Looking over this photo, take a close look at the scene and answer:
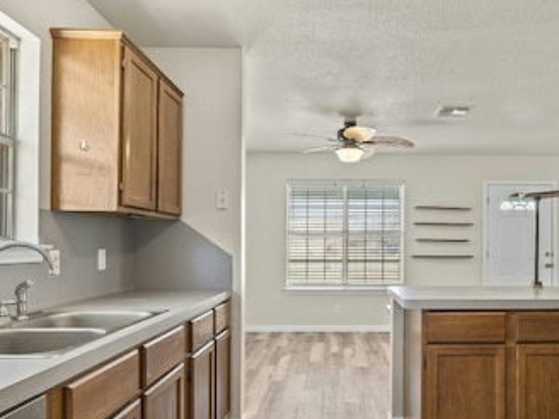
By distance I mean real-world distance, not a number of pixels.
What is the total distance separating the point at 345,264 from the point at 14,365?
6328mm

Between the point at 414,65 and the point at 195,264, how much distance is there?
6.81 ft

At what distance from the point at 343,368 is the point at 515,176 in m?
4.12

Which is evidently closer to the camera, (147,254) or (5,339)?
(5,339)

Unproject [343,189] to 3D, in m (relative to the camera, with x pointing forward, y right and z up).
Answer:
(7.49, 0.92, 0.27)

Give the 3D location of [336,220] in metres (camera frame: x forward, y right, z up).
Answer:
(7.49, 0.82, -0.16)

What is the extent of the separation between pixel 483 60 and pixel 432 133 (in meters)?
2.48

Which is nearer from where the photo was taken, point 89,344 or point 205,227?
point 89,344

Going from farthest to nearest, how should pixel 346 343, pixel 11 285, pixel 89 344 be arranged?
pixel 346 343
pixel 11 285
pixel 89 344

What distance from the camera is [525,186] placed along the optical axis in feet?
24.1

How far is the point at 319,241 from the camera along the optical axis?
7504 mm

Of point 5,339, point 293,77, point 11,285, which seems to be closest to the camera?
point 5,339

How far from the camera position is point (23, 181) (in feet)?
8.44

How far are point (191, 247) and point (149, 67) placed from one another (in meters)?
1.16

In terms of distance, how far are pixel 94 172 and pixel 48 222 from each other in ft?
1.04

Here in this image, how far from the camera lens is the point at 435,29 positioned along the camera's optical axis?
3200 millimetres

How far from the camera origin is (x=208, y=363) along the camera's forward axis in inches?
112

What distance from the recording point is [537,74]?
13.0 feet

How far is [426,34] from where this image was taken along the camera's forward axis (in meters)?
3.28

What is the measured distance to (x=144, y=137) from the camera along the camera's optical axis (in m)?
2.92

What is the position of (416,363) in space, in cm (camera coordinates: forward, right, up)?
(281, 75, -84)

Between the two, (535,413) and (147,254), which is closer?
(535,413)

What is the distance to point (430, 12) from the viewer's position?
9.74 feet
